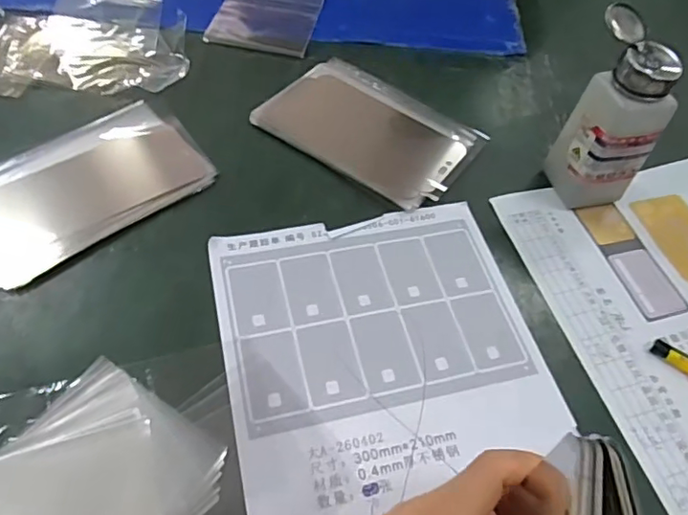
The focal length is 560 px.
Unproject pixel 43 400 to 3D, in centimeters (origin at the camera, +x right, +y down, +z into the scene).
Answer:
(-18.1, 8.6, 33.9)

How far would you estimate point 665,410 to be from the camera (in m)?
0.372

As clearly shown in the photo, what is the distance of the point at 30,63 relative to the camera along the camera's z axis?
507 millimetres

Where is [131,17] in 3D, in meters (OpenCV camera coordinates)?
(-0.214, -0.242, 0.563)

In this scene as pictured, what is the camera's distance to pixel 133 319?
0.379m

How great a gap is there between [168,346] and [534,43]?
490 millimetres

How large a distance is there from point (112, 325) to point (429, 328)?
21.4 centimetres

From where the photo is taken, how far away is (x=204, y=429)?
33.8cm

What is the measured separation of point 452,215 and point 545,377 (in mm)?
144

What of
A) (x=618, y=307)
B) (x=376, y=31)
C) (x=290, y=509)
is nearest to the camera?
(x=290, y=509)

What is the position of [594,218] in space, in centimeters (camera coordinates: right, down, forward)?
(20.8, -3.2, 46.6)

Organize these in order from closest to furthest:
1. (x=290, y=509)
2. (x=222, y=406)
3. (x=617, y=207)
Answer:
(x=290, y=509) → (x=222, y=406) → (x=617, y=207)

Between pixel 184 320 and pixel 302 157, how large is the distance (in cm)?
17.2

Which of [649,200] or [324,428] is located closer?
[324,428]

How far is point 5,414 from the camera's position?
1.092ft

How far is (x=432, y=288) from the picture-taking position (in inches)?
16.18

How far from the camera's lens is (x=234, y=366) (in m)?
0.363

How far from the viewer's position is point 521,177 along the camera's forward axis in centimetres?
48.1

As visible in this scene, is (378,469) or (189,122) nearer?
(378,469)

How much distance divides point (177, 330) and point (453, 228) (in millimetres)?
222

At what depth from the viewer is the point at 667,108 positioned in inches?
15.56

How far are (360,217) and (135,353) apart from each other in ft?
0.629

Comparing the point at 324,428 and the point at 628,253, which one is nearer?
the point at 324,428
